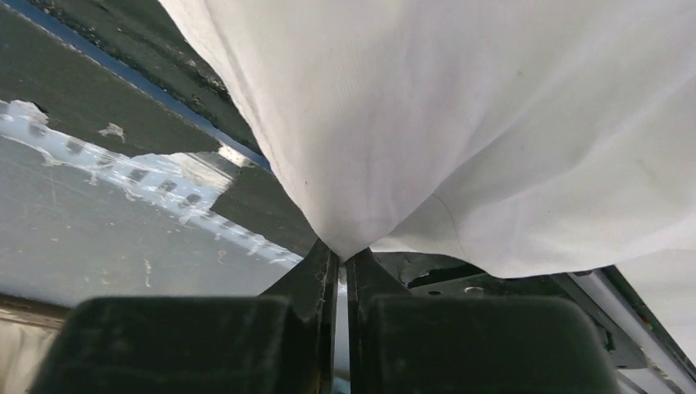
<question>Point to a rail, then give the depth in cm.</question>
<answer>(124, 107), 11 cm</answer>
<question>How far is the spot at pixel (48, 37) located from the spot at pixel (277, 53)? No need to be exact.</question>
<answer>About 6 cm.</answer>
